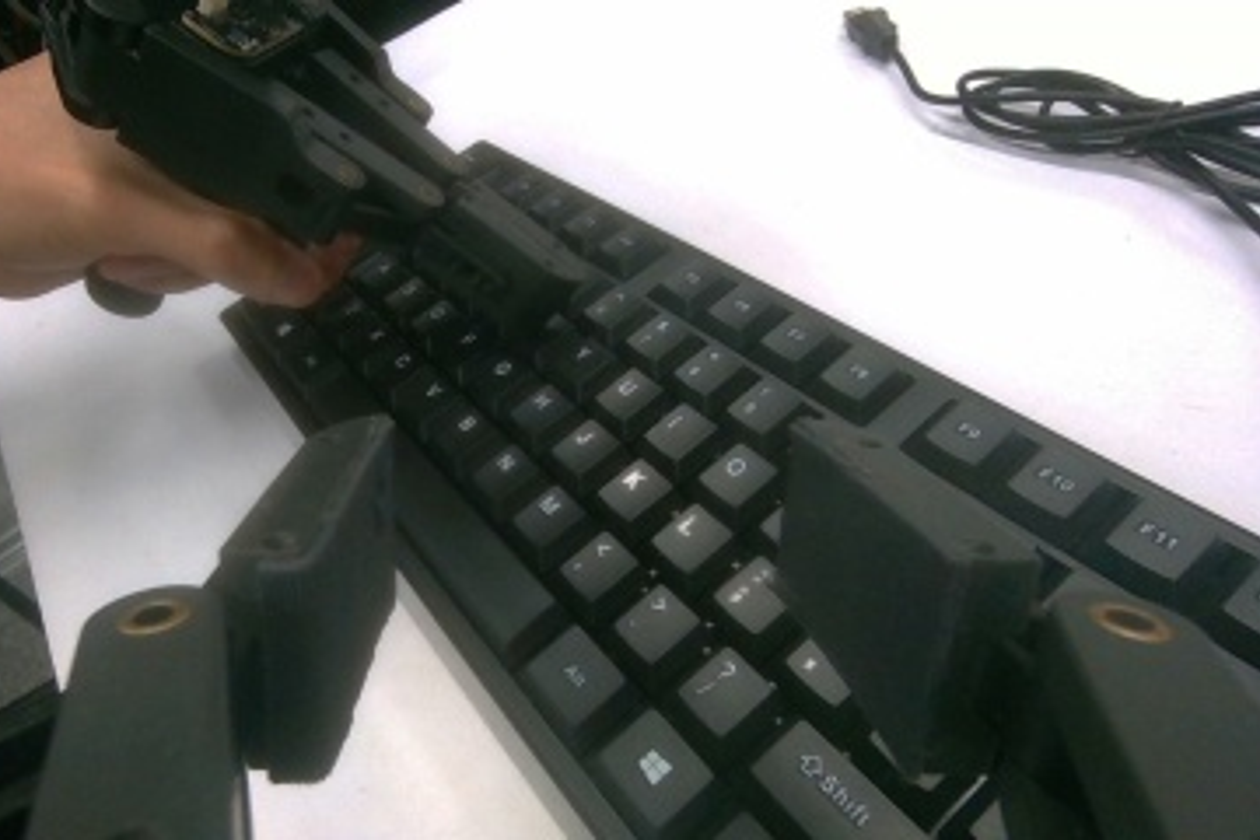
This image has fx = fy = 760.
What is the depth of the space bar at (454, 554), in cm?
18.5
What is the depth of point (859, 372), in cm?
18.3
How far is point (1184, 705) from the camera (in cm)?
5.2
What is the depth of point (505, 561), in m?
0.179
